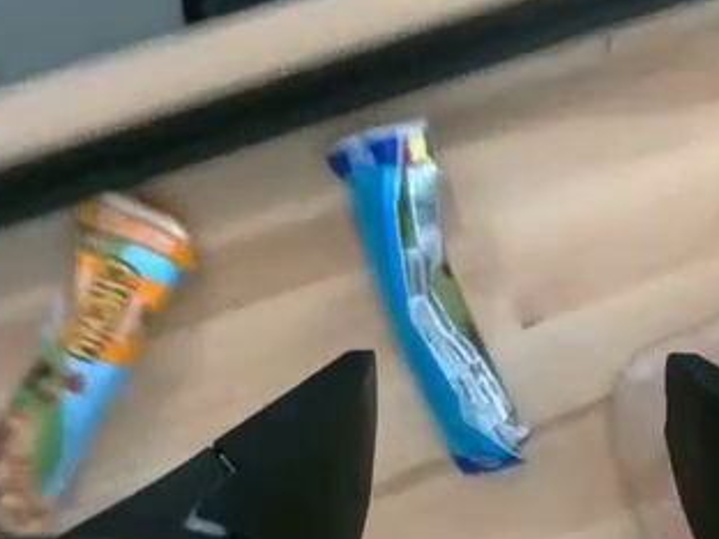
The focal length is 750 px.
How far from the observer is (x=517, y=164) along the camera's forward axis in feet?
0.92

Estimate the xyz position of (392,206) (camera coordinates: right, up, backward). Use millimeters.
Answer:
(12, 22, -254)

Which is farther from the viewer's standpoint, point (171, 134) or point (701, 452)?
point (171, 134)

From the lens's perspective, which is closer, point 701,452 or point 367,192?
point 701,452

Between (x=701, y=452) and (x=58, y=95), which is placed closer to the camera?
(x=701, y=452)

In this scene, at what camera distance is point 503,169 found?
27.9 cm

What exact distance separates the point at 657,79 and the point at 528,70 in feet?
0.17

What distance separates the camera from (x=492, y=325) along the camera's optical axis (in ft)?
0.94

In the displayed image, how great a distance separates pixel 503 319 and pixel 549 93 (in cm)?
8.8

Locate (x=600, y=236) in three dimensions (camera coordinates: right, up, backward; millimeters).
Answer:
(95, 13, -284)

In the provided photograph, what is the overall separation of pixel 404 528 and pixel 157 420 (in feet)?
0.34

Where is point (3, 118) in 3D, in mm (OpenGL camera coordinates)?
(-118, 51, -265)

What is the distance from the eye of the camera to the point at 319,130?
0.896 ft

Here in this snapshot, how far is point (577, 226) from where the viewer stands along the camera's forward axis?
284 millimetres

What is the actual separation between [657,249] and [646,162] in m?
0.04

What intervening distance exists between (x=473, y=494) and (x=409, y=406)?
0.04 meters

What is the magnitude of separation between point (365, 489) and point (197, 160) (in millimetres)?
190

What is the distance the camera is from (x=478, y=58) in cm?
26.4

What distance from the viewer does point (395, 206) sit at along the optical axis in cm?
25.4

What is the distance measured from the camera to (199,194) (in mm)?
274

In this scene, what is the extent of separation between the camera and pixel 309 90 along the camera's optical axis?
26.1 cm
